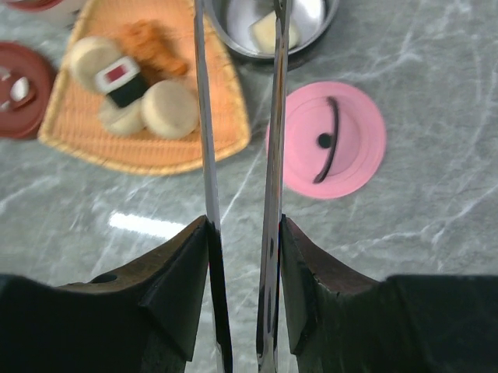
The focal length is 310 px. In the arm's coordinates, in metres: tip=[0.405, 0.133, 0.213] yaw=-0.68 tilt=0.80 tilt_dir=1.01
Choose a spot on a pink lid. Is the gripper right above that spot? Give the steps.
Pink lid: at (360, 149)
Where the gripper would land: (274, 186)
Error right in the picture ≈ 0.090 m
Error up in the picture ≈ 0.040 m
Picture right, in the arm's axes = (cos(yaw), sin(yaw)) = (cos(-0.68), sin(-0.68)) = (0.778, -0.629)
Picture up, in the arm's axes = (-sin(yaw), cos(yaw)) = (0.629, 0.778)
Move = error right · picture right + error up · picture up = 0.090 · (0.778, -0.629) + 0.040 · (0.629, 0.778) = (0.095, -0.025) m
Goal = tip + move = (0.405, 0.133) + (0.095, -0.025) = (0.500, 0.108) m
Length of the move = √(0.095² + (-0.025)²) = 0.098 m
Lined up (within 0.02 m)? 0.098 ≥ 0.02, so no
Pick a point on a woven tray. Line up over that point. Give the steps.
Woven tray: at (71, 128)
Where the gripper would land: (274, 186)
Error right in the picture ≈ -0.225 m
Error up in the picture ≈ 0.066 m
Picture right, in the arm's axes = (cos(yaw), sin(yaw)) = (cos(-0.68), sin(-0.68)) = (0.778, -0.629)
Picture up, in the arm's axes = (-sin(yaw), cos(yaw)) = (0.629, 0.778)
Move = error right · picture right + error up · picture up = -0.225 · (0.778, -0.629) + 0.066 · (0.629, 0.778) = (-0.134, 0.193) m
Goal = tip + move = (0.405, 0.133) + (-0.134, 0.193) = (0.271, 0.326) m
Length of the move = √((-0.134)² + 0.193²) = 0.235 m
Lined up before moving (within 0.02 m)? 0.235 ≥ 0.02, so no
